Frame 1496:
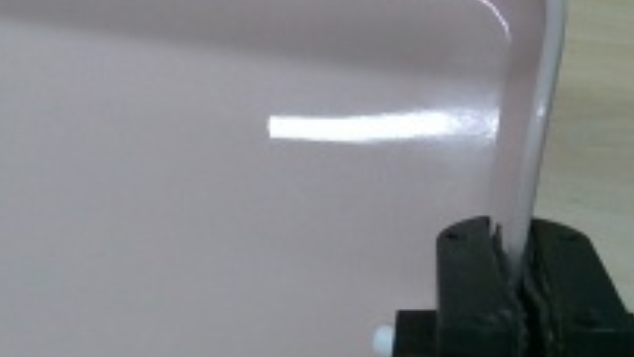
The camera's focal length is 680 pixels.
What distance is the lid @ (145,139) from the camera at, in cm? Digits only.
20.1

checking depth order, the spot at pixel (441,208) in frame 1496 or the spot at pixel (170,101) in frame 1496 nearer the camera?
spot at pixel (441,208) in frame 1496

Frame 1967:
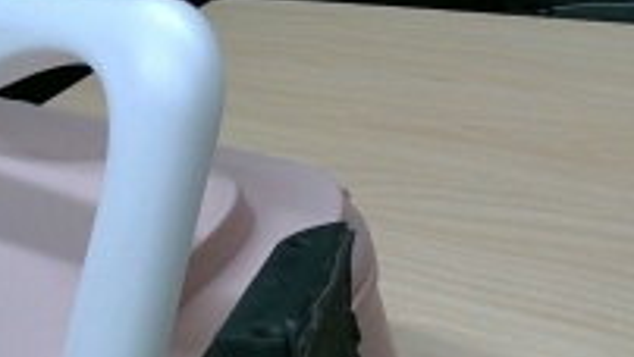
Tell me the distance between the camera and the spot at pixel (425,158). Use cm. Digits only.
43.0

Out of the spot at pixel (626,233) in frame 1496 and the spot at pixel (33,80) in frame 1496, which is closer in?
spot at pixel (33,80) in frame 1496

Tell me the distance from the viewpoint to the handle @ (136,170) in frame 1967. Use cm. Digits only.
13.1

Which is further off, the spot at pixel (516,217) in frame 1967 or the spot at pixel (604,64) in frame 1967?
spot at pixel (604,64) in frame 1967

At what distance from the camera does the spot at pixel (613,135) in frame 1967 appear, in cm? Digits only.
39.8

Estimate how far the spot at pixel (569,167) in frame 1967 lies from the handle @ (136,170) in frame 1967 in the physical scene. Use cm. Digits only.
31.1

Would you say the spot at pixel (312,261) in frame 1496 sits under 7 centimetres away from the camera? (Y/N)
N.

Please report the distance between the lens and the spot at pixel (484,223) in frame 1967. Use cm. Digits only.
36.4

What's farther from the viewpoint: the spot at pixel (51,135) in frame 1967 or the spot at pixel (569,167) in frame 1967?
spot at pixel (569,167) in frame 1967

